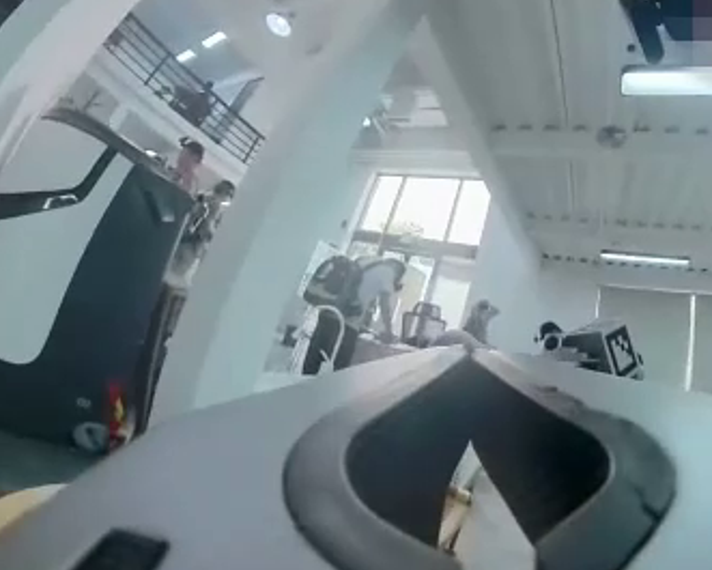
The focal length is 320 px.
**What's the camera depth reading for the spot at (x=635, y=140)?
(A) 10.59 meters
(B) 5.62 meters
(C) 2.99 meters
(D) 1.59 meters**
(D) 1.59 meters

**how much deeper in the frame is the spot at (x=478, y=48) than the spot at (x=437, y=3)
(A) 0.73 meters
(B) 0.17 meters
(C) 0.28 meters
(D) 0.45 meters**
(C) 0.28 meters

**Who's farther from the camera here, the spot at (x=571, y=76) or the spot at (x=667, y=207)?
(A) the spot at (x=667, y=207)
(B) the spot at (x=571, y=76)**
(A) the spot at (x=667, y=207)

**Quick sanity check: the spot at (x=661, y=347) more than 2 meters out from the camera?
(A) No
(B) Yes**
(B) Yes

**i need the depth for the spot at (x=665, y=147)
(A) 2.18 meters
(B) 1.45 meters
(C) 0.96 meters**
(B) 1.45 meters

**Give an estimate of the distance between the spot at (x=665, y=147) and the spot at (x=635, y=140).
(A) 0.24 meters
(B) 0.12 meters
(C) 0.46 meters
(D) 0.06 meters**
(A) 0.24 meters

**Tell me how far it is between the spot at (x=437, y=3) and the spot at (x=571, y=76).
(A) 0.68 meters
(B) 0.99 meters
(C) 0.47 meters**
(B) 0.99 meters

